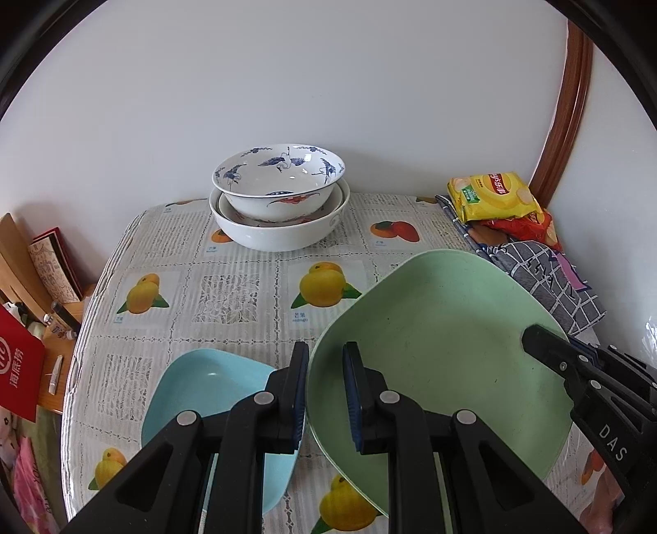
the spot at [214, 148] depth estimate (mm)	364
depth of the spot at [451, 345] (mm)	139
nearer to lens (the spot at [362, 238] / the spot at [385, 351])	spot at [385, 351]
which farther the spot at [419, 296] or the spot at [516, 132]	spot at [516, 132]
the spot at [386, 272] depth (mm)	325
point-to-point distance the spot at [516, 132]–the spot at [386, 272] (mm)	511
